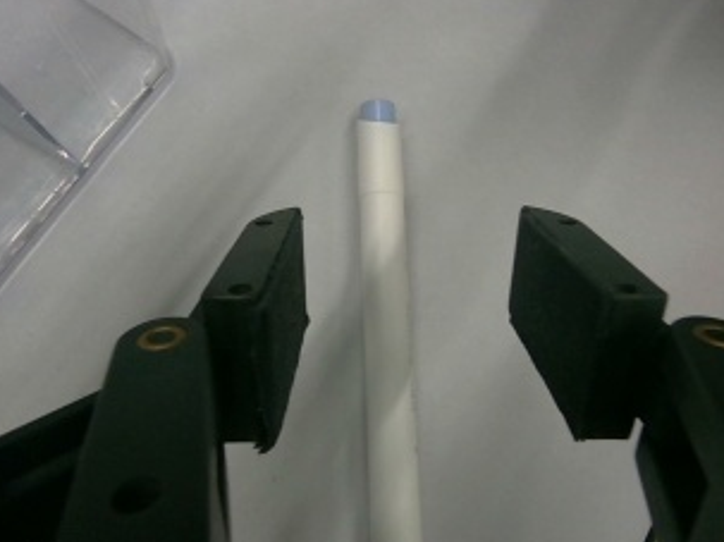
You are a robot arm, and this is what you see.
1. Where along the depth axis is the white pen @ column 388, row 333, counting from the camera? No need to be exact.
139 mm
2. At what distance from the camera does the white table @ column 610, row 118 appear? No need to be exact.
167 mm
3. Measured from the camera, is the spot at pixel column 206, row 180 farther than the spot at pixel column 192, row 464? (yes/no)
yes
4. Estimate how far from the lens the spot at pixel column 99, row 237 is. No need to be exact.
141 mm
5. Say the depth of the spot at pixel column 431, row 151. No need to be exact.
157 mm
